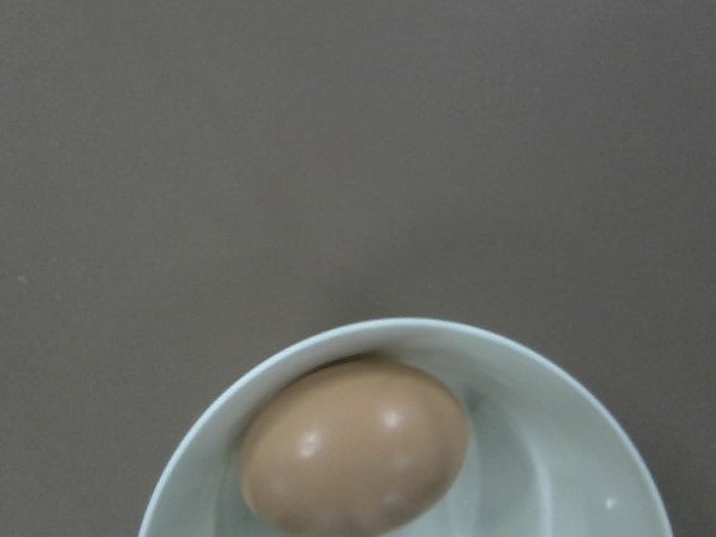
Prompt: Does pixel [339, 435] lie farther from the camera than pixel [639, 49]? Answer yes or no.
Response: No

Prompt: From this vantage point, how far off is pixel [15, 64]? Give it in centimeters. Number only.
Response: 19.0

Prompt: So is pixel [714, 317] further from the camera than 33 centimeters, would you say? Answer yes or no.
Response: No

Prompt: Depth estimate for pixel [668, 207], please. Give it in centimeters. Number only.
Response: 19.0

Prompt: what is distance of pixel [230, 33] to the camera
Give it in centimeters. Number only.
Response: 19.3

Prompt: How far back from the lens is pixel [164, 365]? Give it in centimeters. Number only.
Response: 18.2

